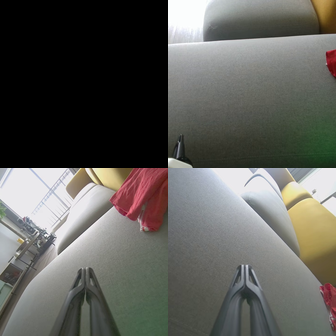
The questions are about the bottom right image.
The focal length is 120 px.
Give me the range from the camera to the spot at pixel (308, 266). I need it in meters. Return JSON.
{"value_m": 0.868}
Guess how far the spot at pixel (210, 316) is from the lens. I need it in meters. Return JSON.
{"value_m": 0.159}
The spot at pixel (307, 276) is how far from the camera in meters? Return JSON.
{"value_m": 0.498}
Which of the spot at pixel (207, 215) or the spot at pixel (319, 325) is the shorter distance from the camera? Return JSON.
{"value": "spot at pixel (207, 215)"}
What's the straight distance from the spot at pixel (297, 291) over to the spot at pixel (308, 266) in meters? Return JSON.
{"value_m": 0.584}
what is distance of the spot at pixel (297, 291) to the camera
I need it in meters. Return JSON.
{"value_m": 0.353}
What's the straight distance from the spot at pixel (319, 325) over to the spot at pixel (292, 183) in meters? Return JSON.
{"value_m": 2.749}
